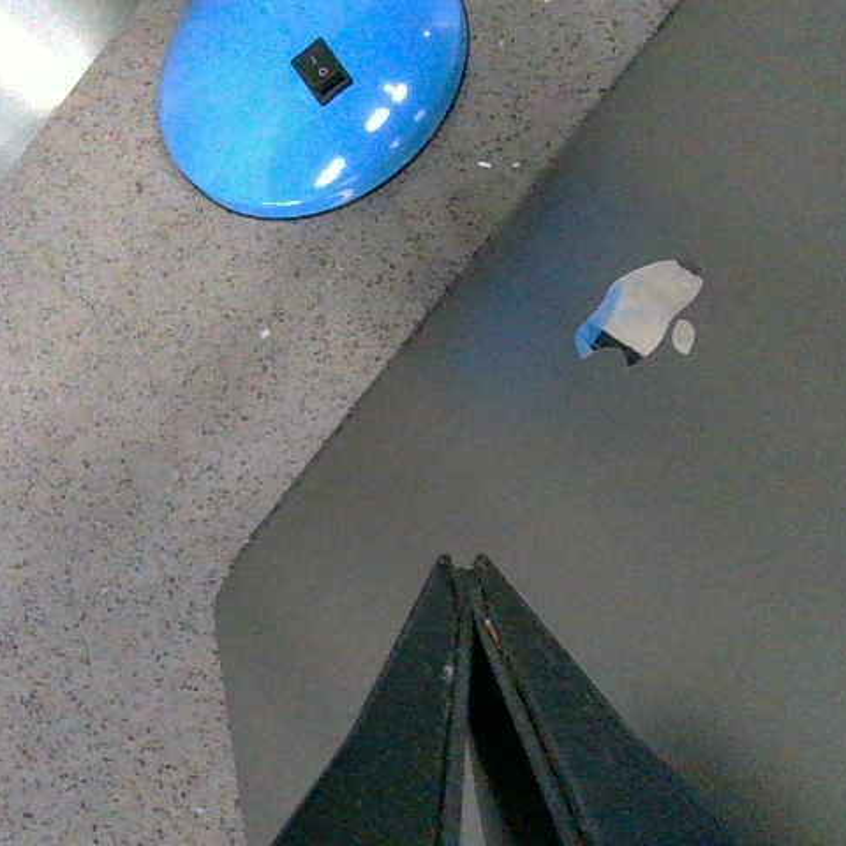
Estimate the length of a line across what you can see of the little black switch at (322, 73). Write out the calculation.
True size ≈ 2.0 cm
Opposite edges: (305, 50), (337, 92)
Size in pixels = √((337 − 305)² + (92 − 50)²) = 53 px
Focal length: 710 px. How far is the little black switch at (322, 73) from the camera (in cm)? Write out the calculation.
Distance from the camera = focal length × true size ÷ size in pixels = 710 × 2.0 ÷ 53 = 26.8 cm
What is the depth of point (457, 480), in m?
0.24
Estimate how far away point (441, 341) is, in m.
0.26
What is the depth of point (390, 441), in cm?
25.3
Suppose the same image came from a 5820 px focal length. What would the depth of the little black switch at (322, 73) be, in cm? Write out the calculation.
Distance from the camera = focal length × true size ÷ size in pixels = 5820 × 2.0 ÷ 53 = 219.6 cm
